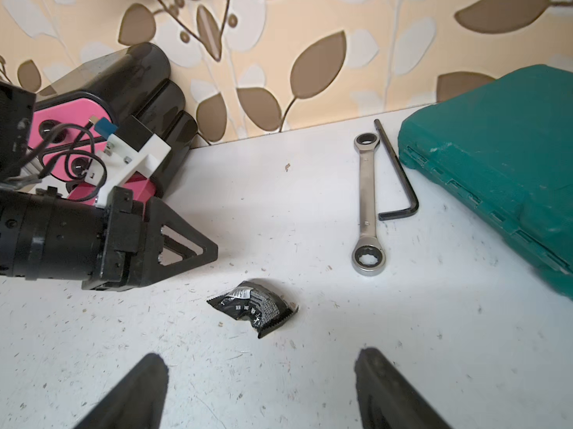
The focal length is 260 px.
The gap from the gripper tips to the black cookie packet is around 0.162 m.
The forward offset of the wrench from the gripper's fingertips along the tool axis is 0.174 m.
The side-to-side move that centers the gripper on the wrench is 0.119 m to the right.
